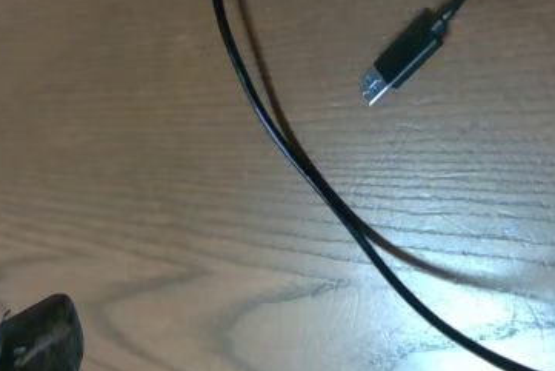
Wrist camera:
State the gripper-frame displacement from the fingertips to the USB plug. Report lengths in inches. A rough figure will do.

2 right, 1 up and 5 forward

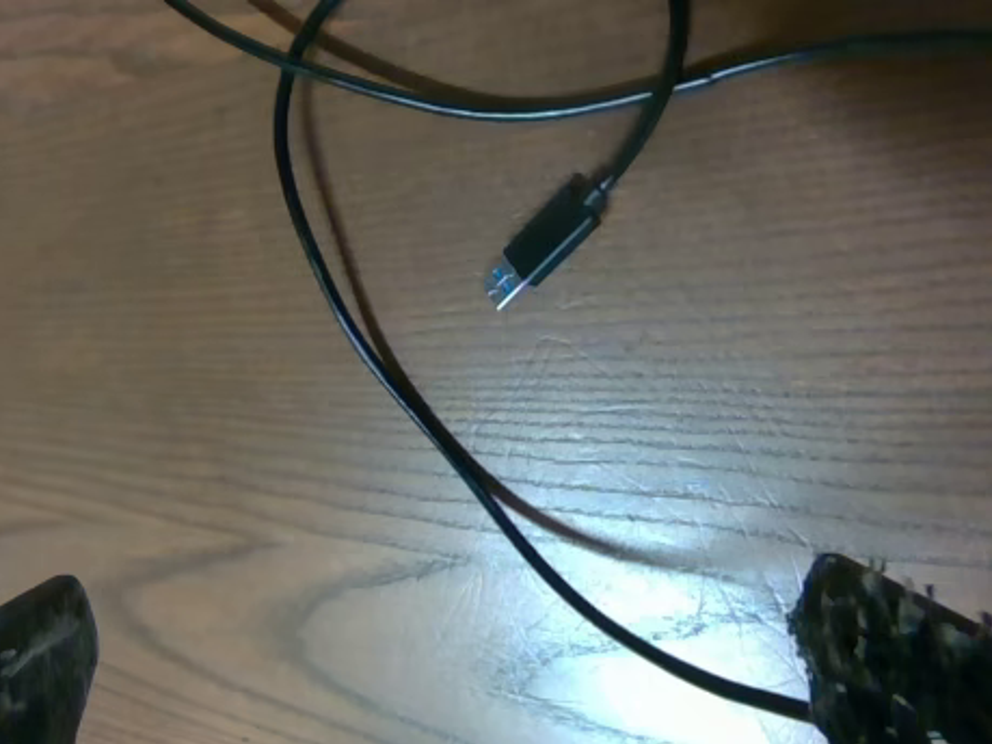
State the gripper-frame displacement from the fingertips to the USB plug. Report lengths in inches. A rough figure will do.

2 right, 1 up and 5 forward

